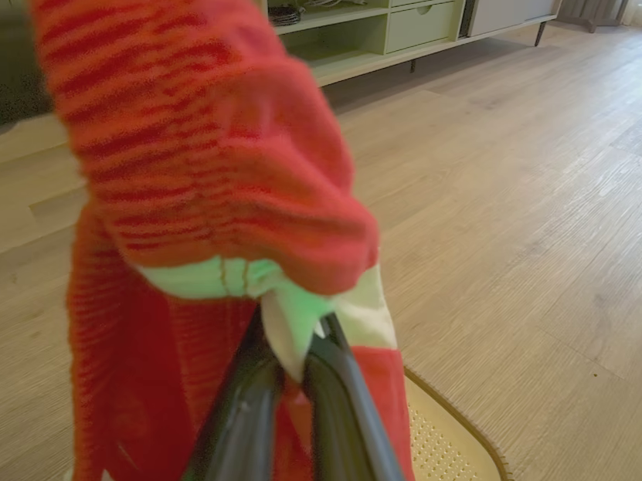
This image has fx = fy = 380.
**Can you tell me which is farther away, the low cabinet at (383, 4) or the spot at pixel (540, 256)?**
the low cabinet at (383, 4)

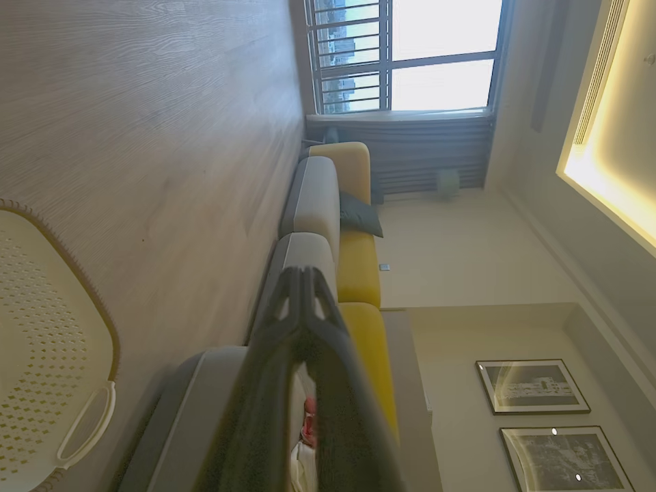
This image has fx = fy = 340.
**Can you tell me which is farther away, the spot at pixel (18, 227) or the spot at pixel (224, 254)?**
the spot at pixel (224, 254)

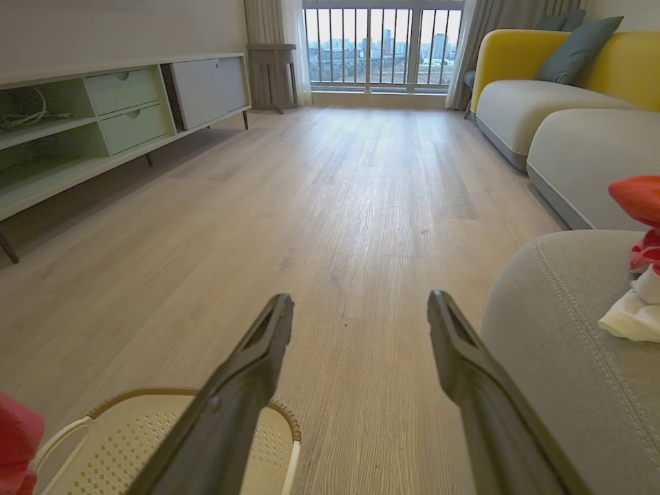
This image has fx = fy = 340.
**Can you tell me which is farther away, the seat at (571, 357) or the spot at pixel (569, 179)?**
the spot at pixel (569, 179)

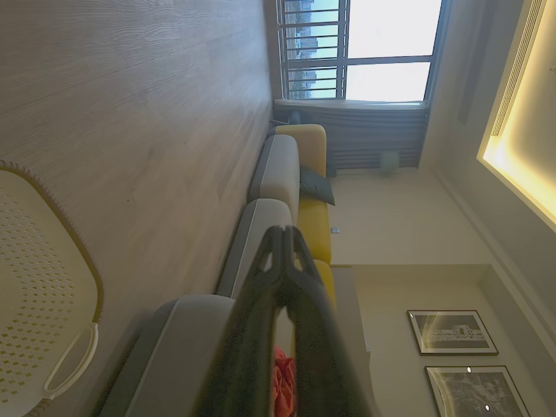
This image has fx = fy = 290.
**Can you tell me which is farther away, the seat at (176, 347) or the basket at (9, 289)?**
the seat

